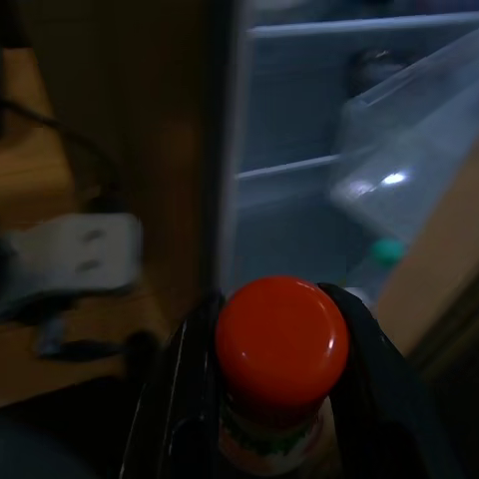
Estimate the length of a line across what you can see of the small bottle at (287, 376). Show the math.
Actual size: about 2.1 cm
Opposite edges: (224, 376), (339, 376)
Apparent size = 339 - 224 = 115 px
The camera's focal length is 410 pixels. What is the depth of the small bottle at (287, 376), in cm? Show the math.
Distance = focal length * actual size / apparent size = 410 * 2.1 / 115 = 7.5 cm
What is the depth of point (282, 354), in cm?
7.4
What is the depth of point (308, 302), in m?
0.082
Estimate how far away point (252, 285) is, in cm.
8.7
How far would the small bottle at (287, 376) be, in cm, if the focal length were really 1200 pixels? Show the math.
Distance = focal length * actual size / apparent size = 1200 * 2.1 / 115 = 21.9 cm
